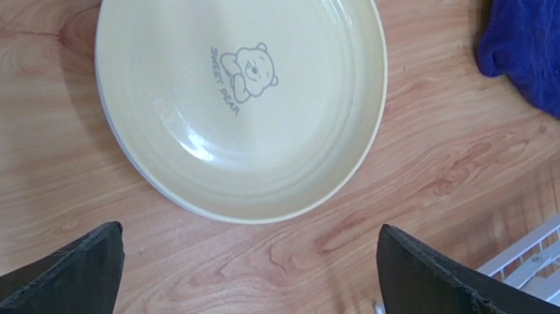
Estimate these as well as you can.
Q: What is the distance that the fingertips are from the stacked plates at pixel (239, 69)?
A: The fingertips are 181 millimeters from the stacked plates at pixel (239, 69).
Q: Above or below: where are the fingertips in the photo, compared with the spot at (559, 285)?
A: The fingertips appear above the spot at (559, 285) in the photo.
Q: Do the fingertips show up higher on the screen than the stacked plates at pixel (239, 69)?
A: No.
